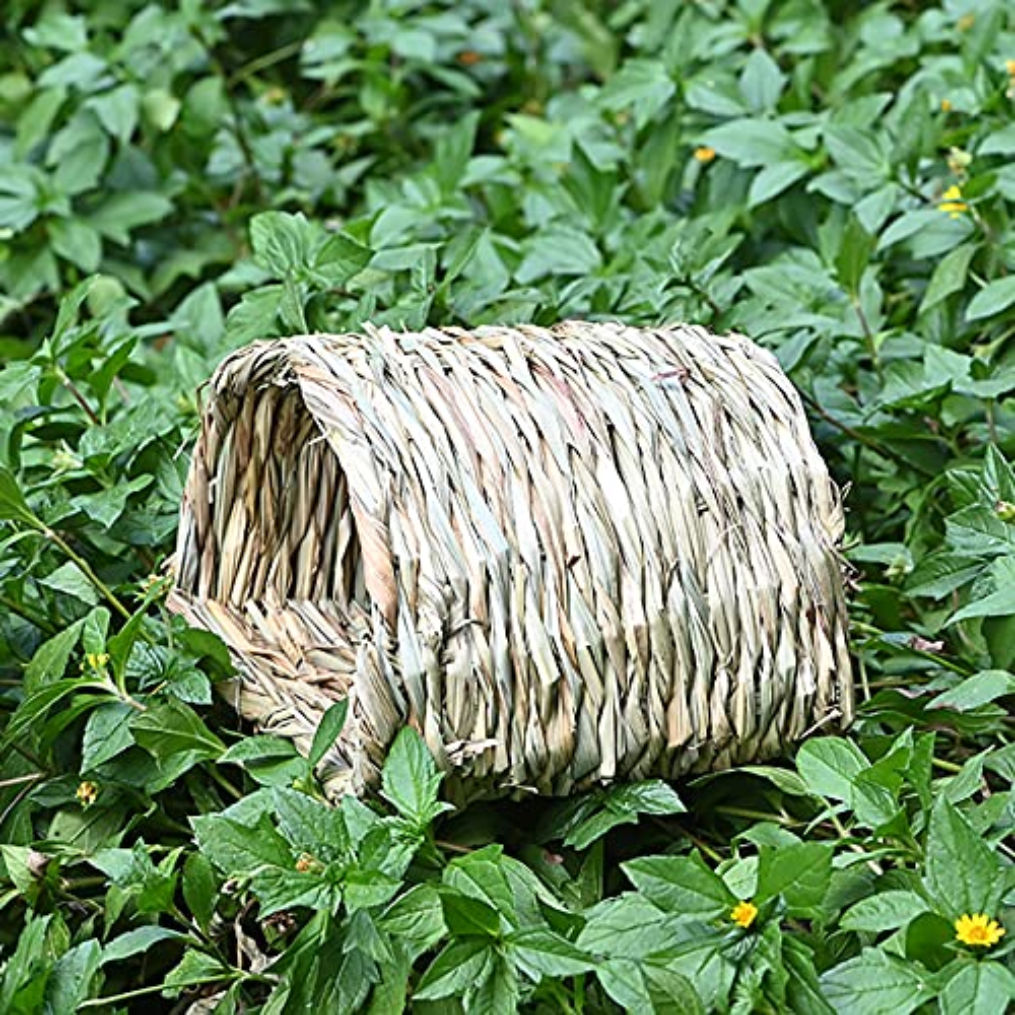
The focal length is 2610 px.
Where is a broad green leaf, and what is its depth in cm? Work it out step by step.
Pixel: (681, 886)
Opposite edges: (622, 865), (733, 904)
Apparent size = √((733 - 622)² + (904 - 865)²) = 118 px
Real size ≈ 4.4 cm
Distance = focal length · real size / apparent size = 2610 · 4.4 / 118 = 97.3 cm
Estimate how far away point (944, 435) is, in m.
1.292
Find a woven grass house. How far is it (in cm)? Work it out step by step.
Pixel: (518, 549)
Opposite edges: (183, 512), (841, 585)
Apparent size = √((841 - 183)² + (585 - 512)²) = 662 px
Real size ≈ 27.2 cm
Distance = focal length · real size / apparent size = 2610 · 27.2 / 662 = 107.2 cm
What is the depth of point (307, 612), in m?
1.234
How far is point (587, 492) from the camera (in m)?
1.062
